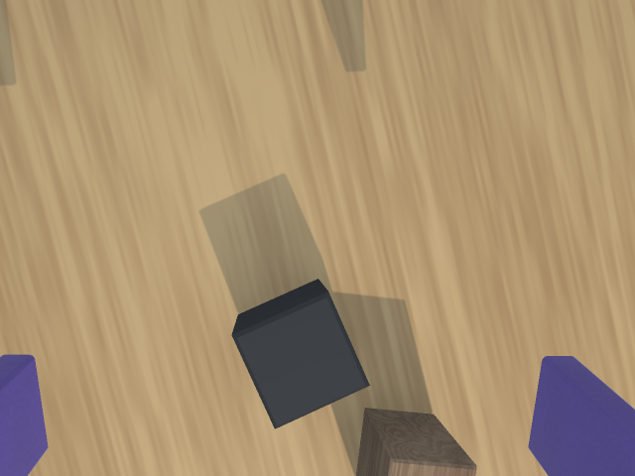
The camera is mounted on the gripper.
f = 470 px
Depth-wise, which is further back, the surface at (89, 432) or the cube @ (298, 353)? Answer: surface at (89, 432)
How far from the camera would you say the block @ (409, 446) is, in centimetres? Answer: 16.0
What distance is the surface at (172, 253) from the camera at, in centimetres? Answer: 18.0
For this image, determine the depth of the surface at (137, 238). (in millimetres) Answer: 178
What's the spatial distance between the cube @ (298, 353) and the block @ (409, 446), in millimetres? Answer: 51
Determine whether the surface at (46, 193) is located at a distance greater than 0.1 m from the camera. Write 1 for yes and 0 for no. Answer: 1
